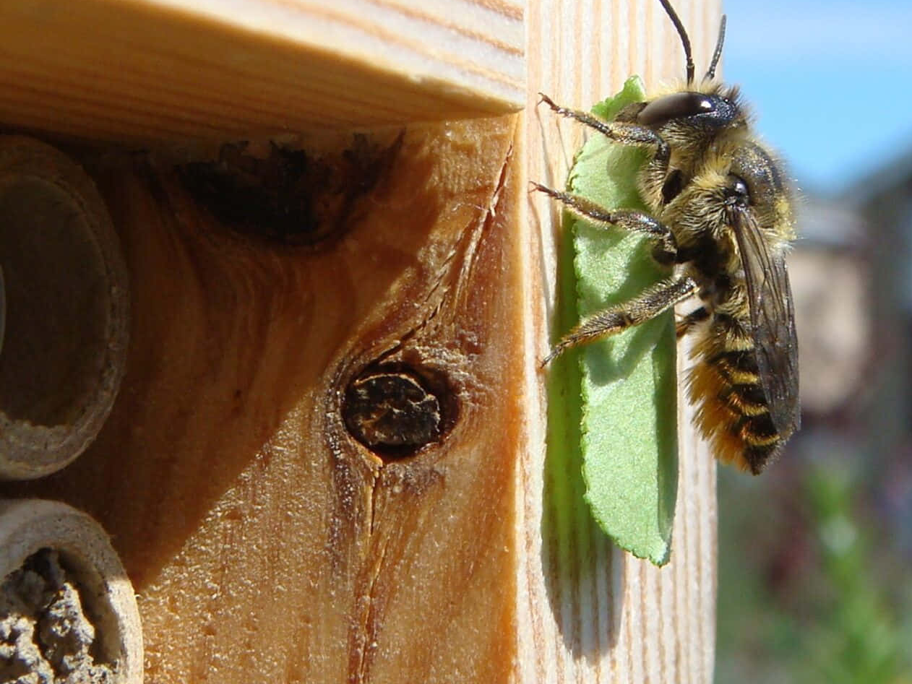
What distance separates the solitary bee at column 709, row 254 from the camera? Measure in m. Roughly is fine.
Roughly 0.07 m
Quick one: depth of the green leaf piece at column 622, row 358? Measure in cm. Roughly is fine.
Roughly 5 cm
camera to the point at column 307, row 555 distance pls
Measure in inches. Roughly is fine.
Roughly 2 in
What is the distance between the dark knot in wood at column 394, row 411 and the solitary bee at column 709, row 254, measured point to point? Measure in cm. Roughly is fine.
Roughly 2 cm
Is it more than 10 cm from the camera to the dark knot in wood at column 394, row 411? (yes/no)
No
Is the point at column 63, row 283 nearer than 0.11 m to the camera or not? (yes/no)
Yes
